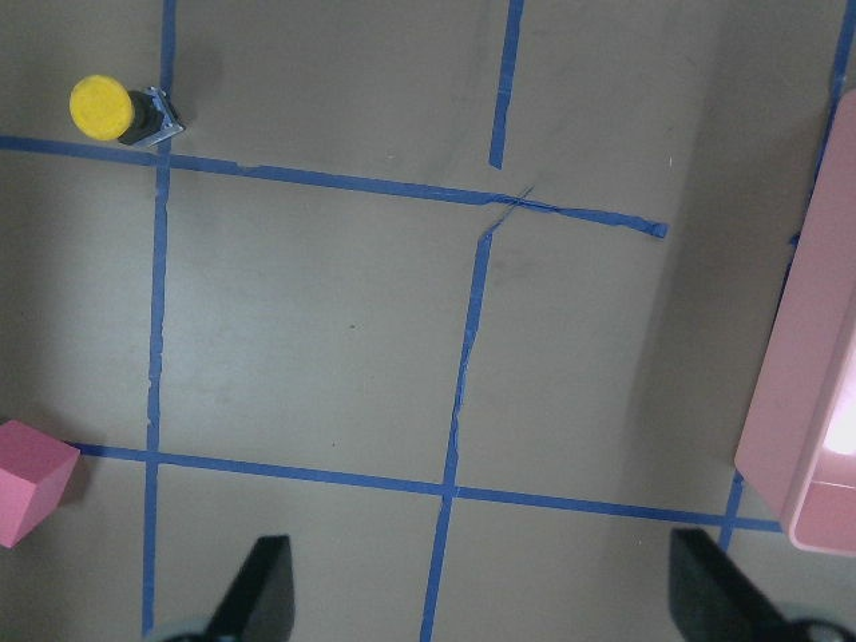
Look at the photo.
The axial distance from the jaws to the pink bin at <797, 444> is 25.9 centimetres.
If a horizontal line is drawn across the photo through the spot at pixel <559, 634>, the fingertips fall above it.
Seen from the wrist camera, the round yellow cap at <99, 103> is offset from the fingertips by 21.4 centimetres left.
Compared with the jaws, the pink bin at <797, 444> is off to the right.
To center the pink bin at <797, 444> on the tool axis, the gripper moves 23.7 centimetres right and 5.5 centimetres down.
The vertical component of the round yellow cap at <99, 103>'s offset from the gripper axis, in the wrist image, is 16.5 centimetres up.
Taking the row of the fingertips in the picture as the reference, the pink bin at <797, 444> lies above it.
